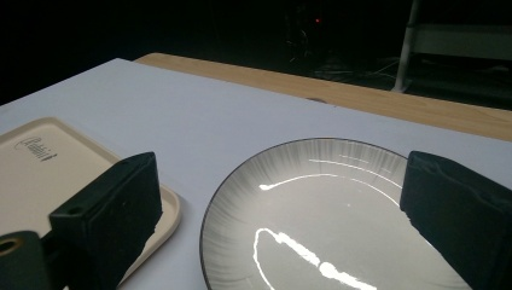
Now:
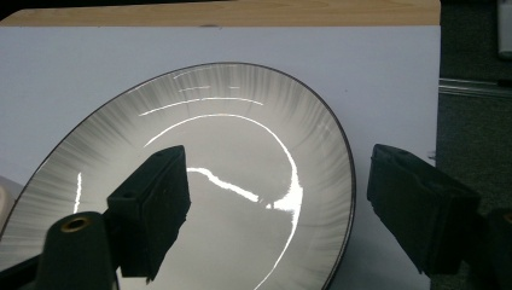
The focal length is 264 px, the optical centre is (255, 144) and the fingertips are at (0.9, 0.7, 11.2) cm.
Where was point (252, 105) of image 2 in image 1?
[377, 178]
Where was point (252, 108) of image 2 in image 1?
[377, 180]
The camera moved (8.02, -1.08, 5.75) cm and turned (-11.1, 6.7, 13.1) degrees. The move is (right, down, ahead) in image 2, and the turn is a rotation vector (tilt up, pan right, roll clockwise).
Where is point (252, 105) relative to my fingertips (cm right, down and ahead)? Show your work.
In image 1: (377, 178)
Lens distortion: small
Without the rotation = (377, 178) rotated by (11.1, -6.7, -13.1) degrees = (340, 103)
Shift in x = 340 − 252 = 88 px
Pixels from centre = 340 − 255 = 85 px
Depth = (focal length × move right − pixels from centre × move ahead) / shift = (264 × 8.02 − 85 × 5.75) / 88 = (2117.28 − 488.75) / 88 = 1628.53 / 88 = 18.5 cm
Right of the camera = (x − centre x) × depth / focal length = (252 − 255) × 18.5 / 264 = -0.2 cm
Down from the camera = (y − centre y) × depth / focal length = (105 − 144) × 18.5 / 264 = -2.7 cm
From the fingertips = (right, down, depth) − fingertips = (-0.2, -2.7, 18.5) − (0.9, 0.7, 11.2) = (-1.1, -3.4, 7.3) cm
Between the fingers? no
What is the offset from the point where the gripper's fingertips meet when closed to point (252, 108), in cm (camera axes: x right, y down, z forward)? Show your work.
In image 1: (377, 180)
Lens distortion: small
Without the rotation = (377, 180) rotated by (11.1, -6.7, -13.1) degrees = (341, 105)
Shift in x = 341 − 252 = 89 px
Pixels from centre = 341 − 255 = 86 px
Depth = (focal length × move right − pixels from centre × move ahead) / shift = (264 × 8.02 − 86 × 5.75) / 89 = (2117.28 − 494.5) / 89 = 1622.78 / 89 = 18.2 cm
Right of the camera = (x − centre x) × depth / focal length = (252 − 255) × 18.2 / 264 = -0.2 cm
Down from the camera = (y − centre y) × depth / focal length = (108 − 144) × 18.2 / 264 = -2.5 cm
From the fingertips = (right, down, depth) − fingertips = (-0.2, -2.5, 18.2) − (0.9, 0.7, 11.2) = (-1.1, -3.2, 7.0) cm
Between the fingers? no
